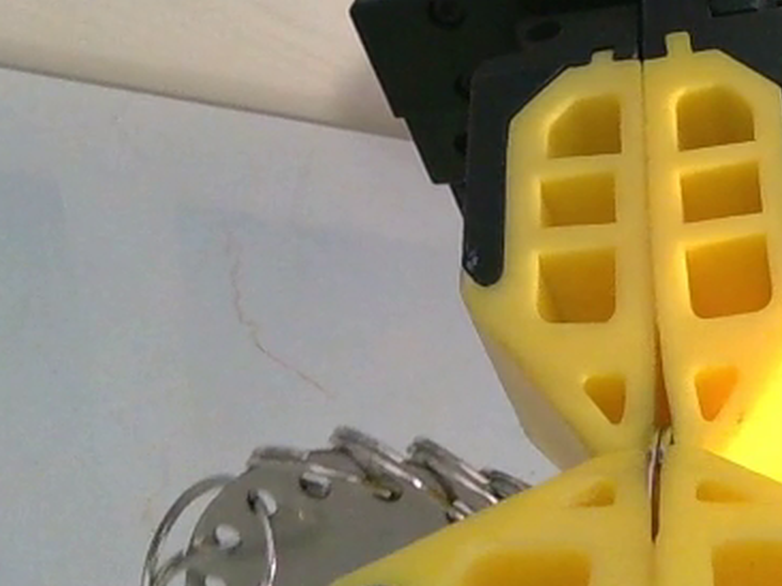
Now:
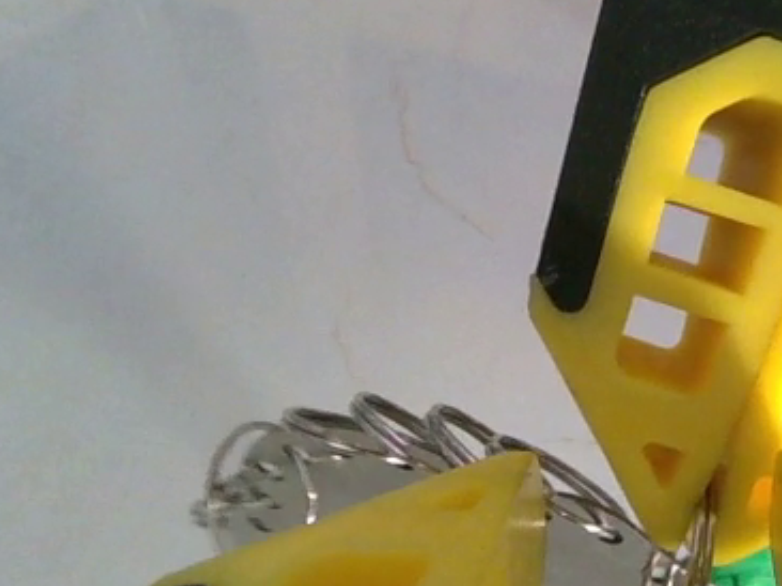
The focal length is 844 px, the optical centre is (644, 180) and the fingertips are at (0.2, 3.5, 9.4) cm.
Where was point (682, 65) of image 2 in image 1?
[526, 98]
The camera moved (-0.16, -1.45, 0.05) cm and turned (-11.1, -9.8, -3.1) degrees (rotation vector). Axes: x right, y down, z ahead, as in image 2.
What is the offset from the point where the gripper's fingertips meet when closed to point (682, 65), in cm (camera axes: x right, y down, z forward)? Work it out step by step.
Match in image 1: (526, 98)
Lens distortion: small
With the camera's turn undone = (526, 98) rotated by (11.1, 9.8, 3.1) degrees = (679, -74)
Shift in y = -74 - 65 = -139 px
Pixels from centre = -74 - 180 = -254 px
Depth = (focal length * move down - pixels from centre * move ahead) / shift = (844 * (-1.45) - (-254) * 0.05) / (-139) = (-1223.8 - (-12.7)) / (-139) = -1211.1 / (-139) = 8.7 cm
Right of the camera = (x - centre x) * depth / focal length = (682 - 644) * 8.7 / 844 = 0.4 cm
Down from the camera = (y - centre y) * depth / focal length = (65 - 180) * 8.7 / 844 = -1.2 cm
From the fingertips = (right, down, depth) - fingertips = (0.4, -1.2, 8.7) - (0.2, 3.5, 9.4) = (0.2, -4.7, -0.7) cm
Between the fingers? no
